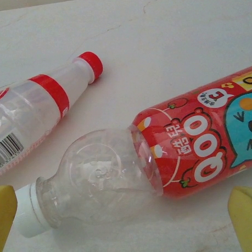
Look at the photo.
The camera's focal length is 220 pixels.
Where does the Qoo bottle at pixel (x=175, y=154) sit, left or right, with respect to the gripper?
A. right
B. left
A.
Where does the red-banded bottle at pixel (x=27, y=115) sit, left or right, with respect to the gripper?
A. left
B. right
A.
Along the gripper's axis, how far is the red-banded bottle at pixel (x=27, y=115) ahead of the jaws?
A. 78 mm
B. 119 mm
A.
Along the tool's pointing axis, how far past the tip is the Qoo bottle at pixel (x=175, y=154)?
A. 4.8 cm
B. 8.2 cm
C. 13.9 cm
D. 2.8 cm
D.
